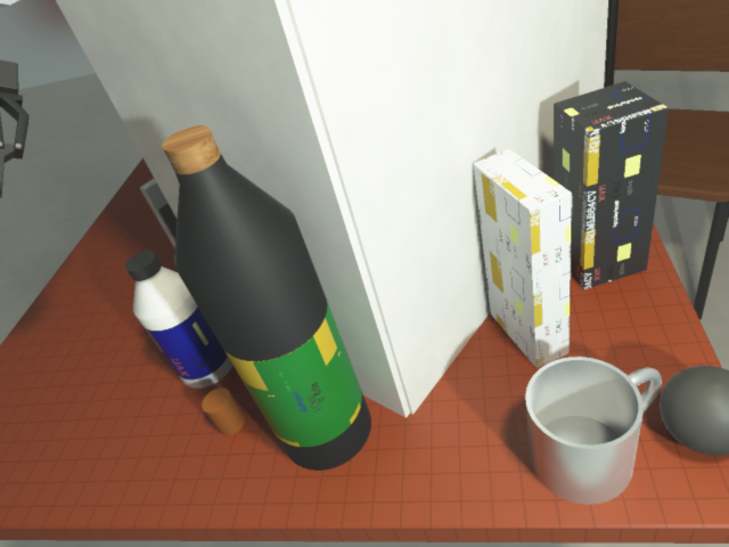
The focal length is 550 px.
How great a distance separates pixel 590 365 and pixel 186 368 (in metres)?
0.40

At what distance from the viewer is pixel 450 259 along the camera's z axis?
0.49 meters

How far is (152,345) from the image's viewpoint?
676 mm

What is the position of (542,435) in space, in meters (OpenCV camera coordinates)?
(0.127, 0.116, 0.393)

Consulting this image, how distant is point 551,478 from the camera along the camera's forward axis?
42.0 centimetres

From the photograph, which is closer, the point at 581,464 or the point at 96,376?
the point at 581,464

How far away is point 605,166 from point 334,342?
286 mm

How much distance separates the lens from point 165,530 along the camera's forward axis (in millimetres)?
494

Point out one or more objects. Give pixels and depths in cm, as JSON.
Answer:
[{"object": "ball", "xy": [698, 409], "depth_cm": 39.7}, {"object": "box", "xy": [609, 178], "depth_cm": 49.8}, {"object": "mug", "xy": [587, 417], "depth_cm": 47.1}, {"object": "bottle", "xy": [175, 323], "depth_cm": 54.3}]

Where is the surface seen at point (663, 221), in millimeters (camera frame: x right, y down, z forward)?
(1079, -187, 1992)

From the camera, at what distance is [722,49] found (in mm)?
1501

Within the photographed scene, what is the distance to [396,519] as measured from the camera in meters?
0.45

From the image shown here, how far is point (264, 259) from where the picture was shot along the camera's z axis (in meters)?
0.35

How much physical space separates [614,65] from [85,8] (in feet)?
5.43

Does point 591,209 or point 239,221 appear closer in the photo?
point 239,221

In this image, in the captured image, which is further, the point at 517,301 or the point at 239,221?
the point at 517,301

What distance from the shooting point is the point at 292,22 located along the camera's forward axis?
0.29 metres

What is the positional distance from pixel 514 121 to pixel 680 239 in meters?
1.69
